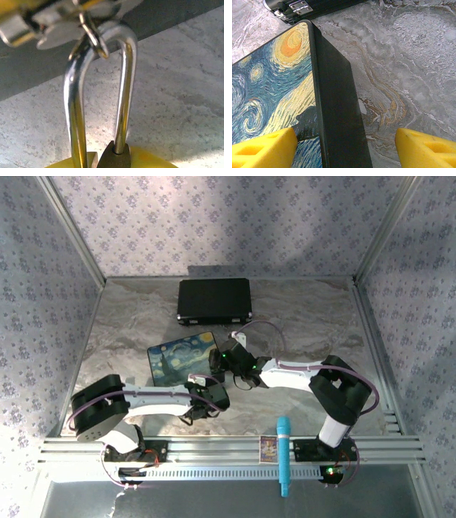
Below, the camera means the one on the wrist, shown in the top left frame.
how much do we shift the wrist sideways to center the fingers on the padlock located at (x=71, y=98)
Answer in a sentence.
The left/right displacement of the padlock located at (x=71, y=98) relative to the tool tip is 0.9 centimetres to the left.

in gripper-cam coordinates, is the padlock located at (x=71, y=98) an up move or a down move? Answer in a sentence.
In the camera picture, the vertical way to aim at the padlock located at (x=71, y=98) is up.

